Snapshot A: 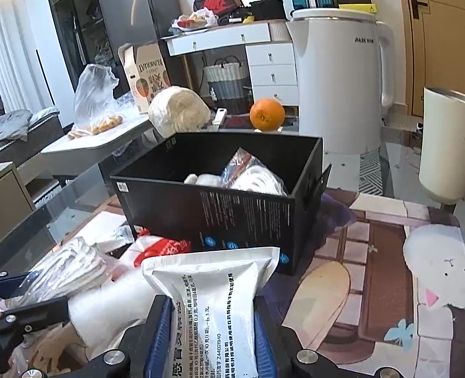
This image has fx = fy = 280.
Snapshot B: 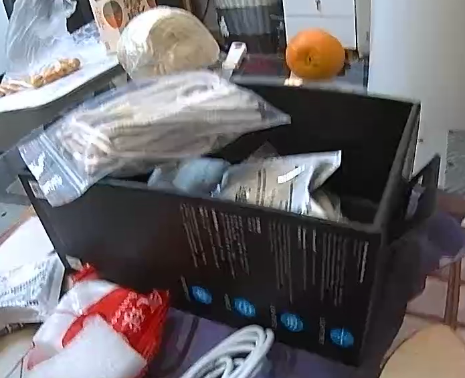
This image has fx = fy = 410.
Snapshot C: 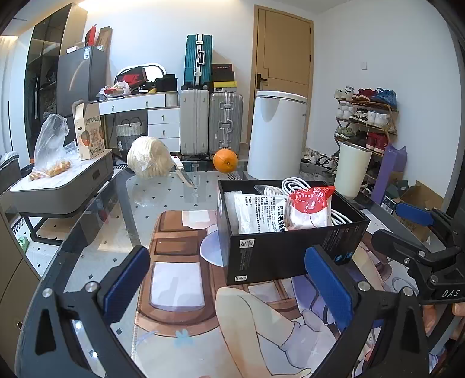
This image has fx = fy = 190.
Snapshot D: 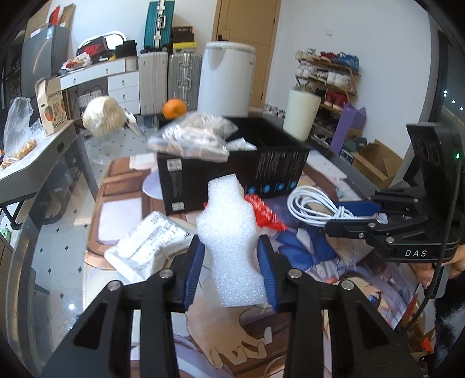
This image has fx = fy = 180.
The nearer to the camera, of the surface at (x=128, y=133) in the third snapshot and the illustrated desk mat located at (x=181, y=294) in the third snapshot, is the illustrated desk mat located at (x=181, y=294) in the third snapshot.
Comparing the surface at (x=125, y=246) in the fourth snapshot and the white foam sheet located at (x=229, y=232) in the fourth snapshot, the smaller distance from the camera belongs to the white foam sheet located at (x=229, y=232) in the fourth snapshot.
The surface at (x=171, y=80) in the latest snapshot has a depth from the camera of 148.0 cm.
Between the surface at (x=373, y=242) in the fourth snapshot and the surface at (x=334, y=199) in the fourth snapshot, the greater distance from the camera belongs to the surface at (x=334, y=199) in the fourth snapshot.
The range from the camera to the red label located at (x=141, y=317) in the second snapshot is 16.6 cm.
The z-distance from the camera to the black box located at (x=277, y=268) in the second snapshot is 14.4 cm.
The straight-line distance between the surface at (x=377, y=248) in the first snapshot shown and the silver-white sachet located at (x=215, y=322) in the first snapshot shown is 18.5 cm.
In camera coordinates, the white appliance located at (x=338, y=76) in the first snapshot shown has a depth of 35.7 cm.
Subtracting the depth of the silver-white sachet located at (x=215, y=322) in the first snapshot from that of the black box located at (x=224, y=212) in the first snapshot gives 10.5 cm.
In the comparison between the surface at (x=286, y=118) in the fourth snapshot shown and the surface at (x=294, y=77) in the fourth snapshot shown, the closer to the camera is the surface at (x=286, y=118) in the fourth snapshot shown.
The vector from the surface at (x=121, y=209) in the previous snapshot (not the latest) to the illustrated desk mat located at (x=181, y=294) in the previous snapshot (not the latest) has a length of 22.0 cm.
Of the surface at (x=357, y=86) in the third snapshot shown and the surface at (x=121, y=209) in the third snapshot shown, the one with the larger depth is the surface at (x=357, y=86) in the third snapshot shown.
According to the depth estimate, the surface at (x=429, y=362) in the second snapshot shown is 15.0 cm from the camera.
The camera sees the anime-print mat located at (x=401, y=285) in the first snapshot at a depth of 18.7 cm.
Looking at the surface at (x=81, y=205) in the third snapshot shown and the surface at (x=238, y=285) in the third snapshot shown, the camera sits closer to the surface at (x=238, y=285) in the third snapshot shown.
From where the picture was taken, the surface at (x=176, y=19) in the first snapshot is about 197.1 cm away.
